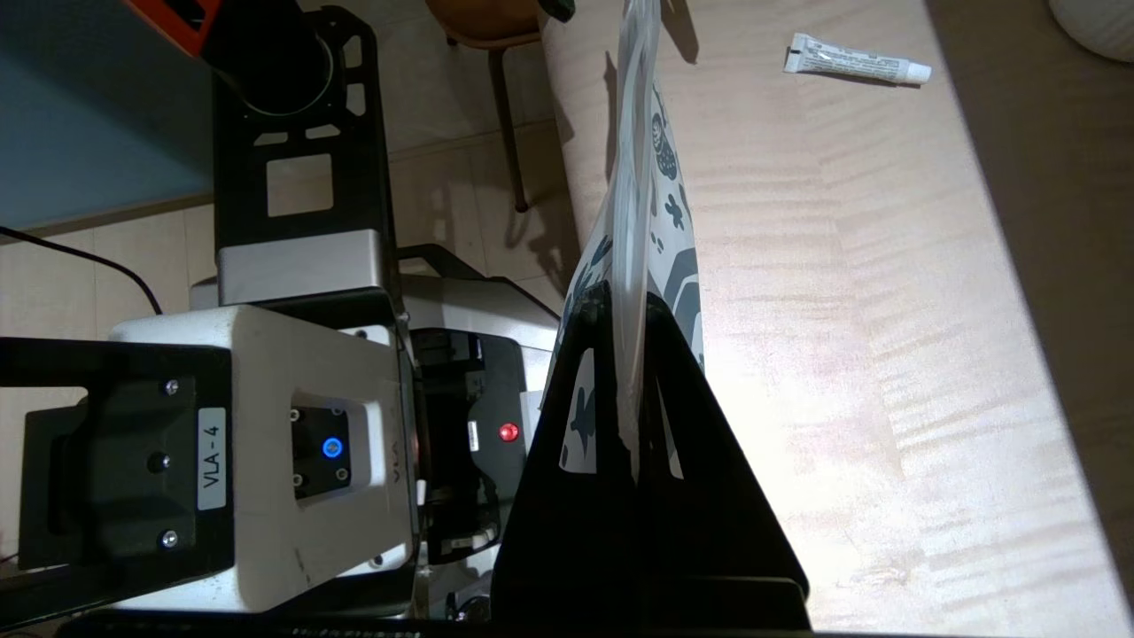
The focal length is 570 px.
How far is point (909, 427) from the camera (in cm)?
28.3
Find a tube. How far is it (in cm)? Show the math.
Pixel: (855, 67)
Endpoints: (787, 52), (931, 69)
Apparent size = sqrt((931 - 787)^2 + (69 - 52)^2) = 145 px
Physical size: about 7.6 cm
Depth = focal length * physical size / apparent size = 570 * 7.6 / 145 = 29.9 cm
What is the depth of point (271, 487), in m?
0.267
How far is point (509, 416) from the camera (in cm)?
80.7
